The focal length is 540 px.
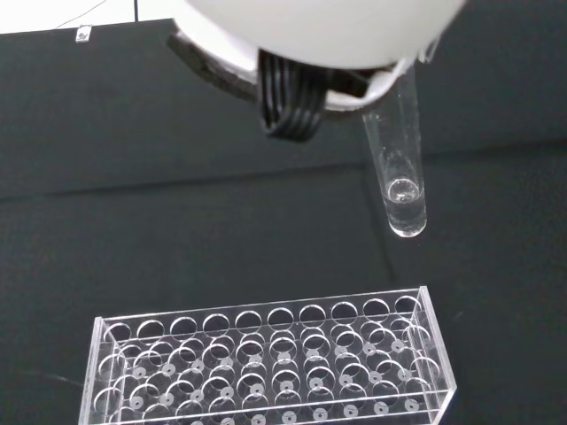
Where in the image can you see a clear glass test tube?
(399, 167)

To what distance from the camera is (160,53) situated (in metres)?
0.751

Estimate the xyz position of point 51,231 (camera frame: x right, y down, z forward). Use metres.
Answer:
(-0.237, 0.019, 0.554)

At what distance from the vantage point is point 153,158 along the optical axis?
617 millimetres

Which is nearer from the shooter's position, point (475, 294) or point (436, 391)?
point (436, 391)

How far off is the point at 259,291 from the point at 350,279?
86 millimetres

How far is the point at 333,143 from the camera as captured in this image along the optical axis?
24.51 inches

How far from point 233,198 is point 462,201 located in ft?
0.782

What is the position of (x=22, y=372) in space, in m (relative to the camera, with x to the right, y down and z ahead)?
(-0.220, 0.133, 0.457)

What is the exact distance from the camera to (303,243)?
1.746 feet

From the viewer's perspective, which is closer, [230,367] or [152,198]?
[230,367]

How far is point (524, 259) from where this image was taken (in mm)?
512

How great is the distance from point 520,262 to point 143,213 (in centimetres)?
37.3

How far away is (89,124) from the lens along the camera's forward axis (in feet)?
2.161

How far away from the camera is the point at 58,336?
1.564 feet

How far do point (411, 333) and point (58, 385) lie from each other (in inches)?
11.61

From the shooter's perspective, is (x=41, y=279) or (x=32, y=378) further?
(x=41, y=279)

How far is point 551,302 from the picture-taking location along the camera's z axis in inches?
18.97
